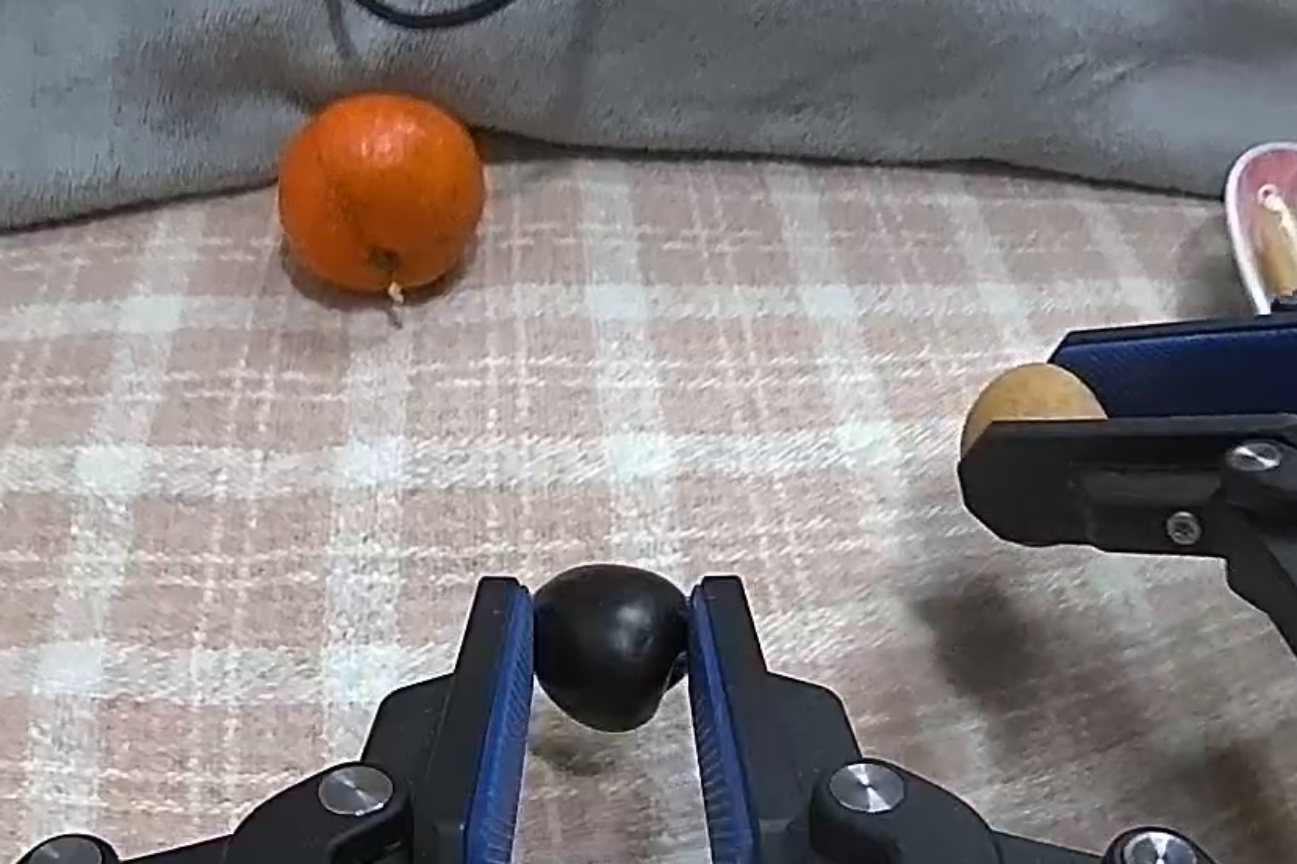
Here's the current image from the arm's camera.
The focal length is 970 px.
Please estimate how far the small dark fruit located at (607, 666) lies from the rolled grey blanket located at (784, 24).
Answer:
0.156 metres
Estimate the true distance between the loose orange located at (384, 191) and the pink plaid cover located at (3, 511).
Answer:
0.092 metres
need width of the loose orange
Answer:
0.041 metres
